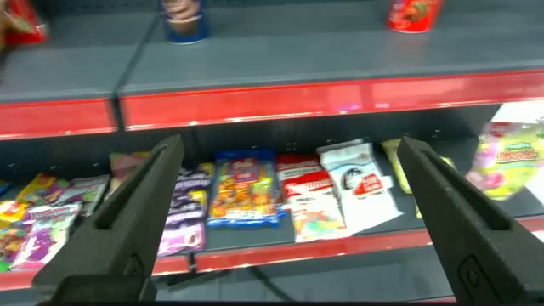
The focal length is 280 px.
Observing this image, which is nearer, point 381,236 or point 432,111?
point 381,236

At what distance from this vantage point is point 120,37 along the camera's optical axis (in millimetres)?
440

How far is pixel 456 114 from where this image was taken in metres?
0.81

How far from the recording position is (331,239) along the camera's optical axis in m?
0.64

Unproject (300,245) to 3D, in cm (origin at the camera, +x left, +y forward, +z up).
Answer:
(-6.3, 63.2, -19.7)

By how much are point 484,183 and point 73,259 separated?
845 millimetres

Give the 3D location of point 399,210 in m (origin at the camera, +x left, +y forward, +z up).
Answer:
(-0.313, 0.687, -0.128)

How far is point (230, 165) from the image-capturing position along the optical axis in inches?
29.32

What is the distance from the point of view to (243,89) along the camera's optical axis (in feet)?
1.07

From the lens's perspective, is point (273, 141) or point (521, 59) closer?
point (521, 59)

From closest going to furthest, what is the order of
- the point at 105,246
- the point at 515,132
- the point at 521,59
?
the point at 105,246, the point at 521,59, the point at 515,132

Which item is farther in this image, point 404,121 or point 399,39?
point 404,121

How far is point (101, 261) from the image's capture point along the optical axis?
6.8cm

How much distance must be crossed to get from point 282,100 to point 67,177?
2.456 feet

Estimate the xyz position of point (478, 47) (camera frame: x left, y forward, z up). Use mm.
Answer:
(-291, 389, 157)

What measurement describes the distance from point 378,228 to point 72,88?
63.9 cm

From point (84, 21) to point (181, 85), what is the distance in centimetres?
32.9

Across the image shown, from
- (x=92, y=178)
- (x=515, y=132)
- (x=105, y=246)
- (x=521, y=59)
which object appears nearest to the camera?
(x=105, y=246)

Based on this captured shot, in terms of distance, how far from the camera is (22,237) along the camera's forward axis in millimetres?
653

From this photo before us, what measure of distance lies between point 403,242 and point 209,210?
1.538ft

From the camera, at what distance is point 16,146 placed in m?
0.74

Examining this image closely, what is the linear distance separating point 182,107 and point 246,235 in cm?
39.6

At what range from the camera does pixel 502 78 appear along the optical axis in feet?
1.13
